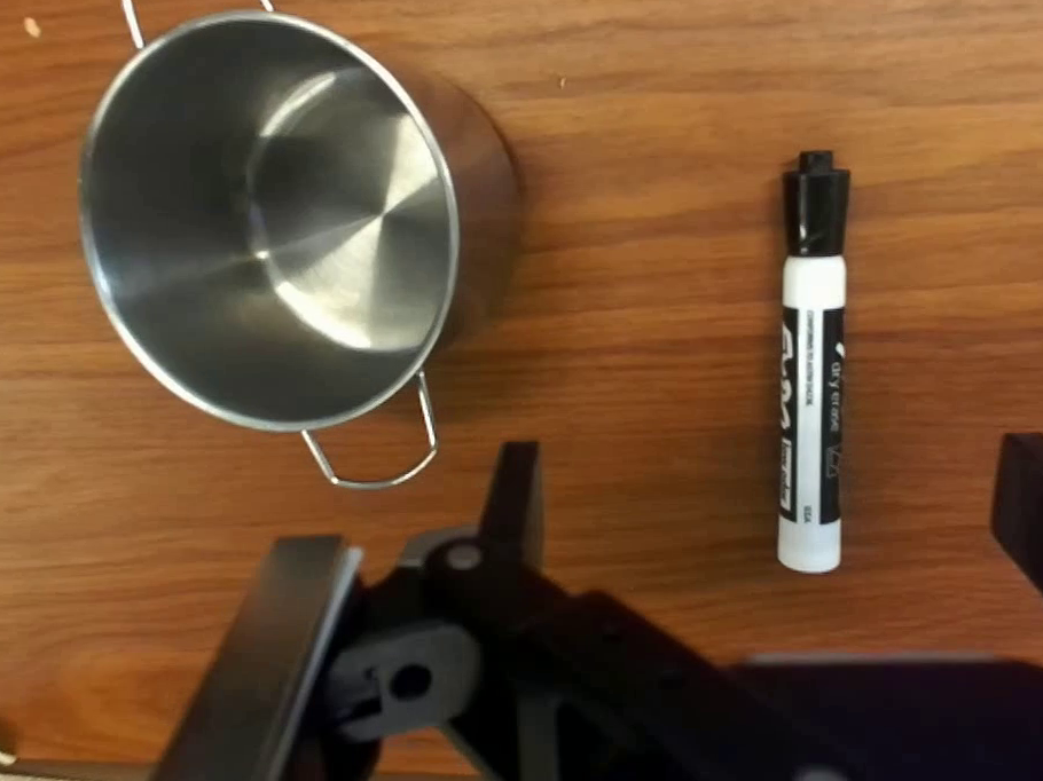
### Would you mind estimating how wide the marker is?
0.8 inches

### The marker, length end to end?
5.2 inches

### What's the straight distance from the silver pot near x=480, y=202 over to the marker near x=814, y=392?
4.5 inches

